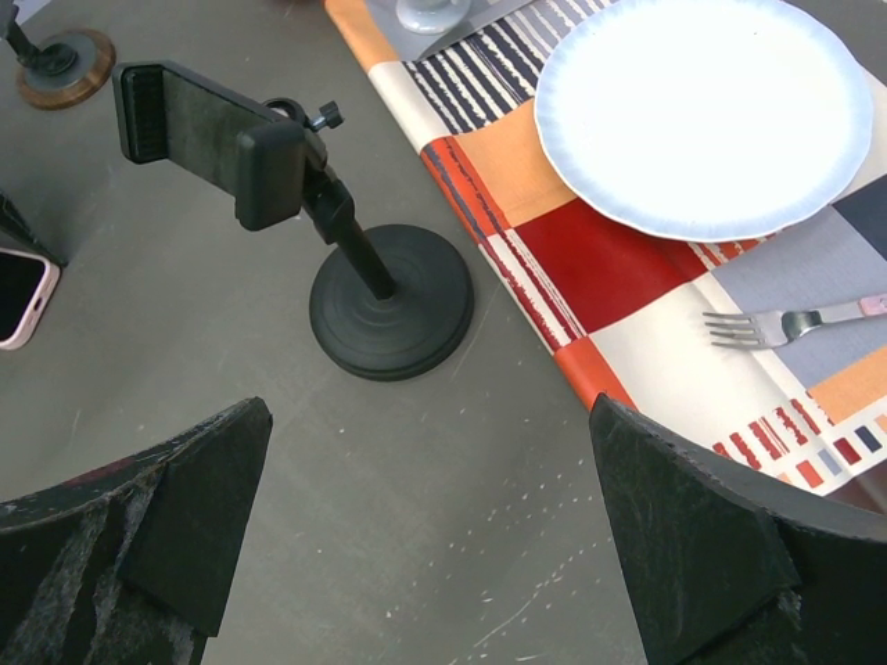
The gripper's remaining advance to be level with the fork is 0.135m.
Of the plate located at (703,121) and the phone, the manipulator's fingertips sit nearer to the plate.
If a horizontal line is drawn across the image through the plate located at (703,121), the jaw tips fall below it.
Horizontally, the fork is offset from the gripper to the right.
